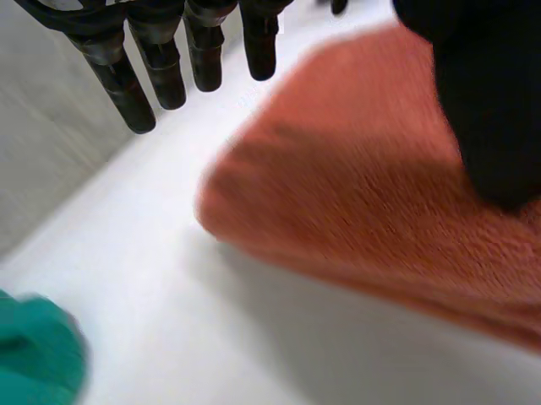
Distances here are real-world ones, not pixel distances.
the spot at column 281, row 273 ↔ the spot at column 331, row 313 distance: 41 mm
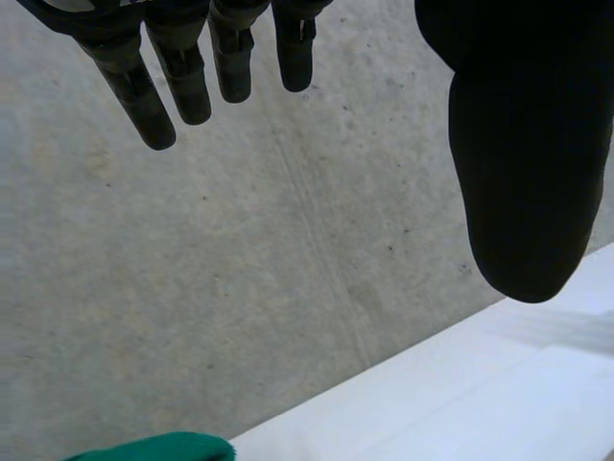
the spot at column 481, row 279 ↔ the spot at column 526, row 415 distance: 319 mm
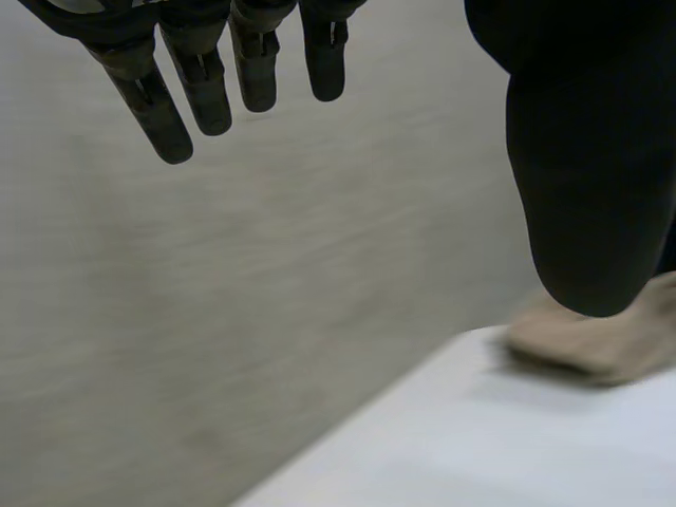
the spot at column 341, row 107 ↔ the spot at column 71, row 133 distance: 512 mm
